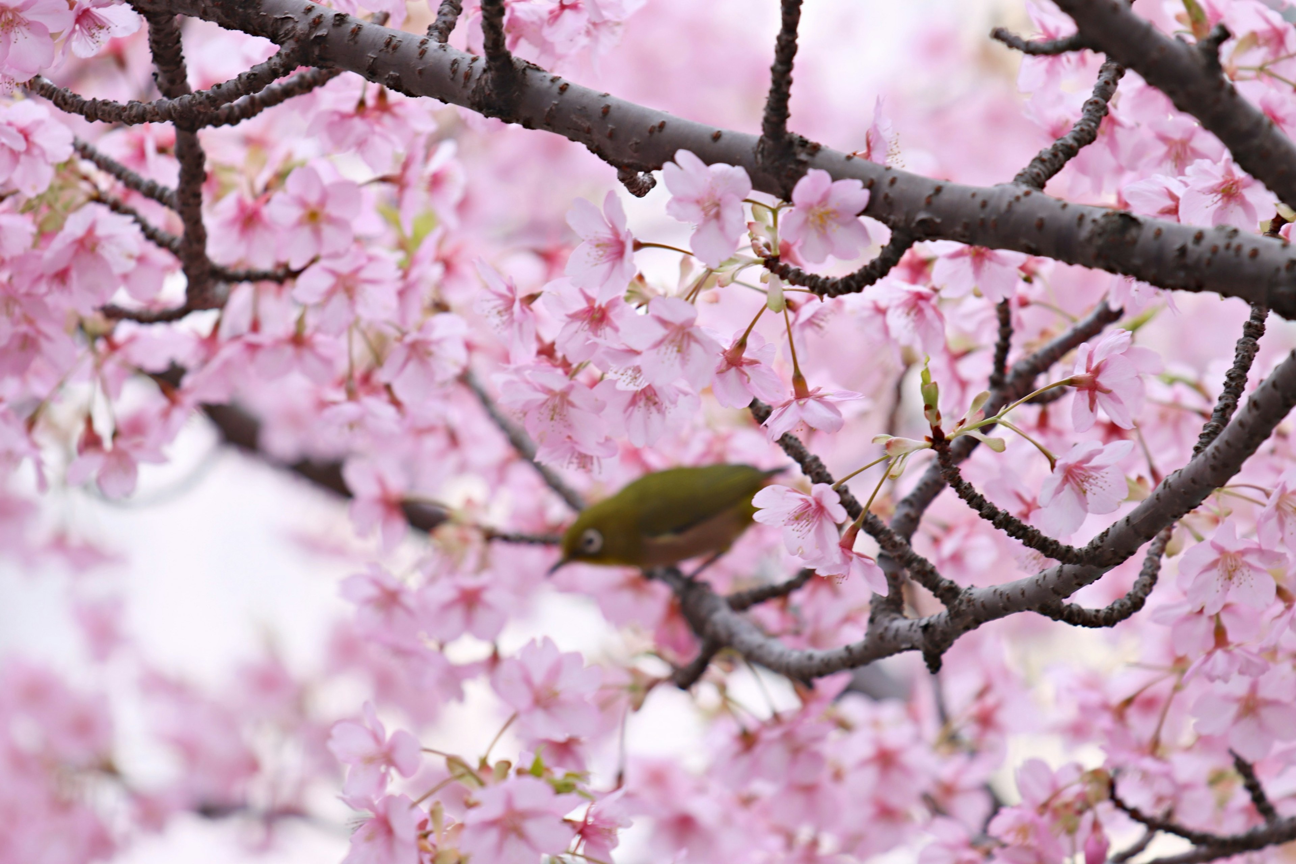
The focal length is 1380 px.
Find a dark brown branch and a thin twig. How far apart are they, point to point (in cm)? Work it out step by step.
Dark brown branch: pixel (186, 157), depth ≈ 68.5 cm
Thin twig: pixel (1076, 131), depth ≈ 56.4 cm
Gap across the image ≈ 40.5 cm
Depth gap = 68.5 - 56.4 = 12.1 cm
Total distance = sqrt(gap across the image^2 + depth gap^2) = sqrt(40.5^2 + 12.1^2) = 42.3 cm
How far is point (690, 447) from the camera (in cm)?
93.0
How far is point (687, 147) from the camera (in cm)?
54.8
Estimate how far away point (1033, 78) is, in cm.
70.9
